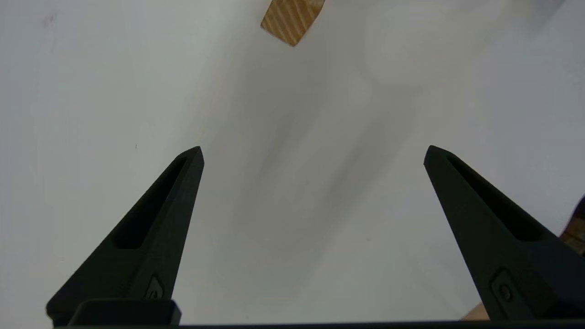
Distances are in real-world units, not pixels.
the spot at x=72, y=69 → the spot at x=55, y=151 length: 7 cm.
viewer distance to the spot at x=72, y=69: 19 cm.
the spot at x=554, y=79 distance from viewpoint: 20 cm.
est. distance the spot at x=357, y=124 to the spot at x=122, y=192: 19 cm.
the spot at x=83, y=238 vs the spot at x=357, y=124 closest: The spot at x=357, y=124.
